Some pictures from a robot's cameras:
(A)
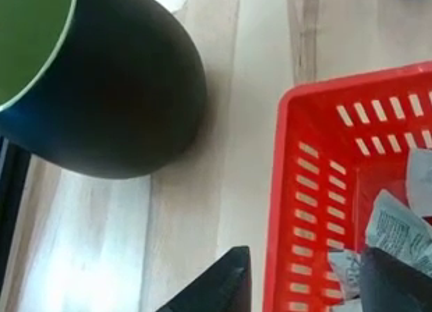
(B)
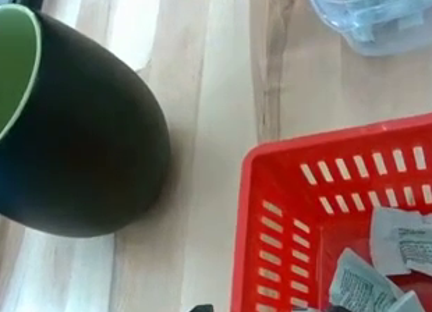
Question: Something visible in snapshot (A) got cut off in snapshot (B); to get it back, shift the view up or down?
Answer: down

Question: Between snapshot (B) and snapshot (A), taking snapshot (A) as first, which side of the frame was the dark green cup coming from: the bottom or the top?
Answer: the top

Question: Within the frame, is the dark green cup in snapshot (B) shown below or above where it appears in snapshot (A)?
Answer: below

